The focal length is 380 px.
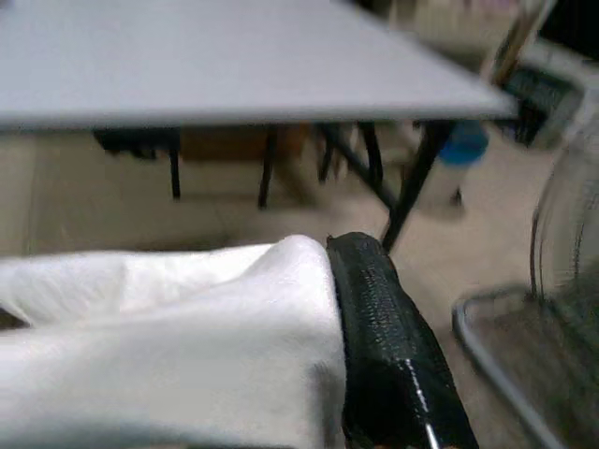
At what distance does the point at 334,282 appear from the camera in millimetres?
69

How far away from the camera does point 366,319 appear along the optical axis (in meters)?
0.060

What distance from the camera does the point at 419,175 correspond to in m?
0.637

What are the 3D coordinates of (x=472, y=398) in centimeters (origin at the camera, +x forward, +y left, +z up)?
(48.1, -22.4, -23.0)

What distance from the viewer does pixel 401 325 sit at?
5.9 centimetres

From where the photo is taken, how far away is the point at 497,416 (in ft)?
1.549

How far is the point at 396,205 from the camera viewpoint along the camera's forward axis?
0.698 meters

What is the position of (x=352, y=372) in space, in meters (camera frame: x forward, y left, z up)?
(0.058, -0.008, -0.024)

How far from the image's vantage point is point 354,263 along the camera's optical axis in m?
0.067

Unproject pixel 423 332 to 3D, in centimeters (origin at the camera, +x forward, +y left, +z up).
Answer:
(6.0, -2.0, -1.8)

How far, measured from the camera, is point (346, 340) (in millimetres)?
60

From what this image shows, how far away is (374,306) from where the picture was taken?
0.061 metres
